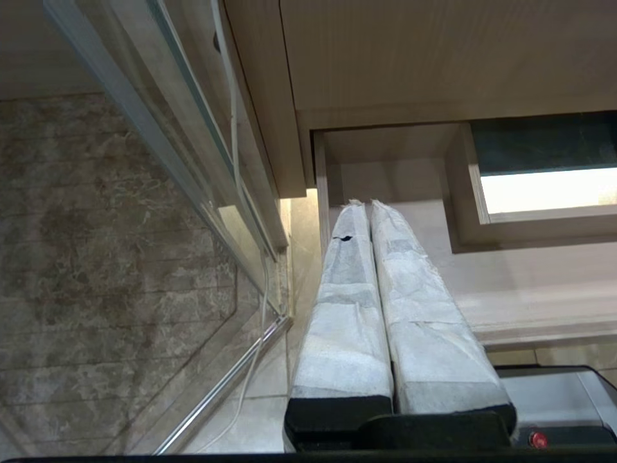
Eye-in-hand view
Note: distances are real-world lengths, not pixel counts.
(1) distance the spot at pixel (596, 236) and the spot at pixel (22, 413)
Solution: My estimate is 126.5 cm.
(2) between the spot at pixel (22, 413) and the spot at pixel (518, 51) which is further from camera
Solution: The spot at pixel (22, 413), I'd say.
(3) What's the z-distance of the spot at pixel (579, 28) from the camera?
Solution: Its depth is about 50.1 cm.
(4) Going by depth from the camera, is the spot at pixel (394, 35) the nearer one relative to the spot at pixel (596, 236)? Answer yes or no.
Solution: Yes.
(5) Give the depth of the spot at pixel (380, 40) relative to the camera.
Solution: It's about 51.0 cm away.
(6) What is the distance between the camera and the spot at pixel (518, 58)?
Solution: Estimated at 54.7 cm.
